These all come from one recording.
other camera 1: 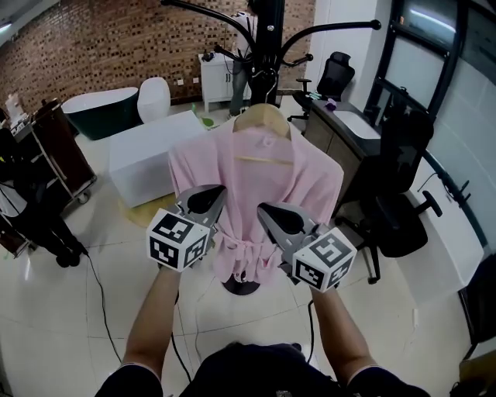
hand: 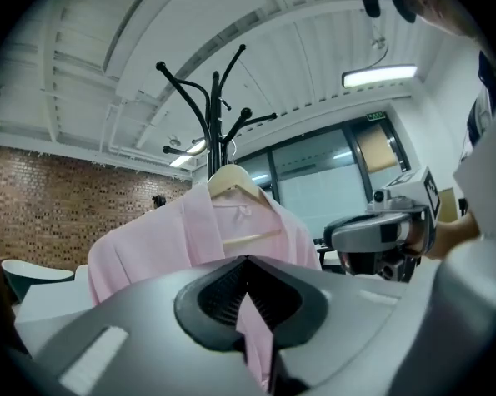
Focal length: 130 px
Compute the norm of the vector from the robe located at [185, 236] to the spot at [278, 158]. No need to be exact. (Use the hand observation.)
267 centimetres
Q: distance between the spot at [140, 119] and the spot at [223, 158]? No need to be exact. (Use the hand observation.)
238 centimetres
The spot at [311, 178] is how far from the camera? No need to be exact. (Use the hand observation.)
215 centimetres
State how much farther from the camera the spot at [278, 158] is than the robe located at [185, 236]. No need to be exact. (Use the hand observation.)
241 centimetres
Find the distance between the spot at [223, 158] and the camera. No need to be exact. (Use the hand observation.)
28 centimetres
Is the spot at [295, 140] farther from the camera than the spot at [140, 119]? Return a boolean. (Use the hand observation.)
True
